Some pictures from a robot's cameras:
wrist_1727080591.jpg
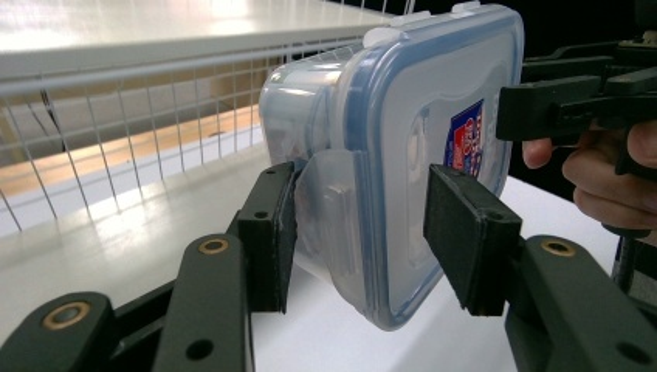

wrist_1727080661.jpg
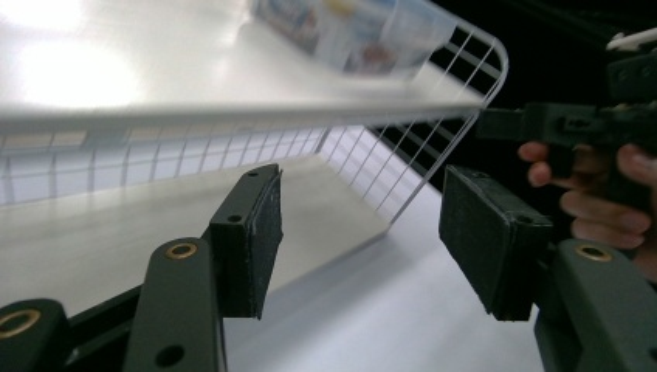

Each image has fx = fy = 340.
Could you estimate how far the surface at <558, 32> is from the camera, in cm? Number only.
70.3
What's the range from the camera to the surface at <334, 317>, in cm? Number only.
31.9
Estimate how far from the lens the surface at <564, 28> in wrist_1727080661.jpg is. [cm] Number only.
69.3
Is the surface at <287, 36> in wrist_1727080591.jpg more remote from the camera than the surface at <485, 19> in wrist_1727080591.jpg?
Yes.
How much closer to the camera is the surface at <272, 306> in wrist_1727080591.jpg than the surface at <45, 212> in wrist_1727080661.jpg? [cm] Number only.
18.2
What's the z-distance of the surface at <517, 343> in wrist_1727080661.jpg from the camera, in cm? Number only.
40.0
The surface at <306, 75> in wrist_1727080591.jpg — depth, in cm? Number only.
10.8
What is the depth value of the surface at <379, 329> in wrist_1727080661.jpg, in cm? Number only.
33.2
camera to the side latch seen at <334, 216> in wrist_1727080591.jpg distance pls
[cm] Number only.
10.3
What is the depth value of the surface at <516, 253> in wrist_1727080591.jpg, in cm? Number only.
7.1
